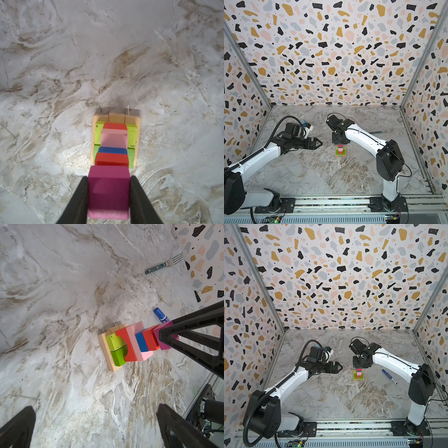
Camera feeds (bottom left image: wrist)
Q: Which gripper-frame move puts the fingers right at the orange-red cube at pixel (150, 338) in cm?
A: right by 8.1, up by 0.7, forward by 10.8
